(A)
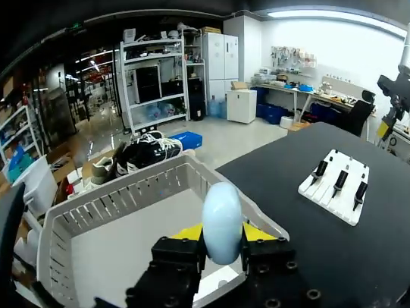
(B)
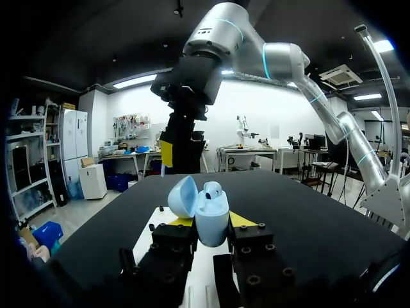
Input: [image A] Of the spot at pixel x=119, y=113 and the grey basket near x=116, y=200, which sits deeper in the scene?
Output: The spot at pixel x=119, y=113 is more distant.
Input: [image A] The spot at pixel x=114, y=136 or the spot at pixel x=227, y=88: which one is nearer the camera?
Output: It's the spot at pixel x=114, y=136.
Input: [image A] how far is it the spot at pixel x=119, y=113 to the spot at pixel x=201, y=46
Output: Around 2.23 m, point to point.
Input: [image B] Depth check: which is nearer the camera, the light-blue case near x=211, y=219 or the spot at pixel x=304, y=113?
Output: The nearer one is the light-blue case near x=211, y=219.
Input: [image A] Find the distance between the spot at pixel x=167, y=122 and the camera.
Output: It's about 3.29 m away.
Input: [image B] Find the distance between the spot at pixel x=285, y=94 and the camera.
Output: That's 3.01 m.
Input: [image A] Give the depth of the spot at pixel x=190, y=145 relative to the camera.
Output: I'd say 1.42 m.
